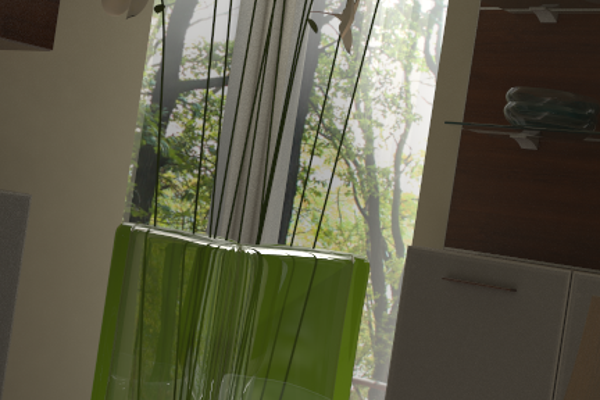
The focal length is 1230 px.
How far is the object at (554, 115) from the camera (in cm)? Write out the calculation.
Opposite edges: (504, 114), (594, 121)
Actual size: about 27.3 cm
Apparent size = sqrt((594 - 504)^2 + (121 - 114)^2) = 90 px
Distance from the camera = focal length * actual size / apparent size = 1230 * 27.3 / 90 = 373.1 cm
